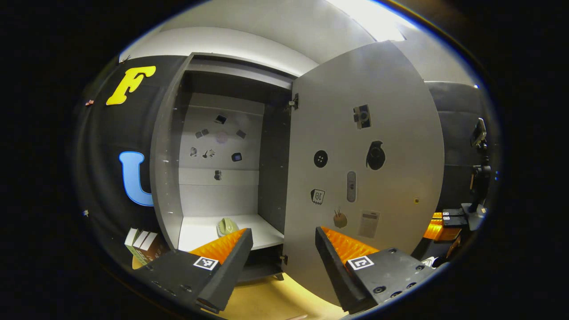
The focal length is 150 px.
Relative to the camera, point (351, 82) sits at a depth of 234 millimeters.
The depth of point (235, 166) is 607 millimeters.
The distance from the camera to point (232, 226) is 413 millimeters.
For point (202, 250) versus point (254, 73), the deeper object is point (254, 73).
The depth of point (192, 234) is 352 millimeters.
